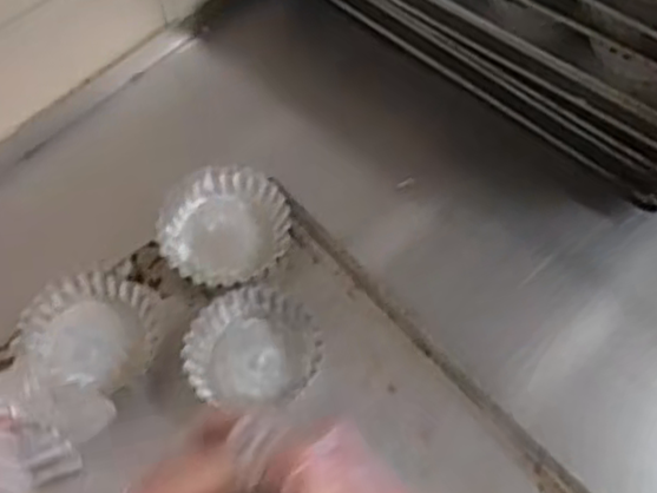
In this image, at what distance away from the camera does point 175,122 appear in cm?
82.1

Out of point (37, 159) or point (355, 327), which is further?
point (37, 159)

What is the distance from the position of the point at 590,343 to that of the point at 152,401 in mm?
339

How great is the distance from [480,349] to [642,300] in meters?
0.14

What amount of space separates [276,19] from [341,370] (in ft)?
1.35

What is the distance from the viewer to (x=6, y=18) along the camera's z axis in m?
0.71

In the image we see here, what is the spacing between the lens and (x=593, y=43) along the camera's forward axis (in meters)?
0.64

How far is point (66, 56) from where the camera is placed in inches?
30.06

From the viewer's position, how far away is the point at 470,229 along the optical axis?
28.98 inches

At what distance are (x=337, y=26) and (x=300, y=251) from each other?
0.948ft

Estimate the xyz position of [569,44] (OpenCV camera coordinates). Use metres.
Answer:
(0.194, -0.163, 0.661)

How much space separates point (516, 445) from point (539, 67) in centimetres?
32.1

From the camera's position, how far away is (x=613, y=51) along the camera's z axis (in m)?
0.61

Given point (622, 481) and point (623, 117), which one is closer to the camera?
point (622, 481)

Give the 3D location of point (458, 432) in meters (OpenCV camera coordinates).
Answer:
(0.092, 0.132, 0.588)

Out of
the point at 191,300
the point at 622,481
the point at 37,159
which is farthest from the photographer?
the point at 37,159

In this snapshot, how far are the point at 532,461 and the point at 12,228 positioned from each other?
1.634 feet

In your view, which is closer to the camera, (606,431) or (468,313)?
(606,431)

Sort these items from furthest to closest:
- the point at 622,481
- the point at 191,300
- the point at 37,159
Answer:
1. the point at 37,159
2. the point at 191,300
3. the point at 622,481

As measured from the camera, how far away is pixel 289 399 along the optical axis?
610 mm

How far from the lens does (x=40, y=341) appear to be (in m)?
0.64

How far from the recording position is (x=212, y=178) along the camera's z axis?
0.69m

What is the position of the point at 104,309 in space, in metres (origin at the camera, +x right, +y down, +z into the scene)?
(-0.175, 0.049, 0.658)
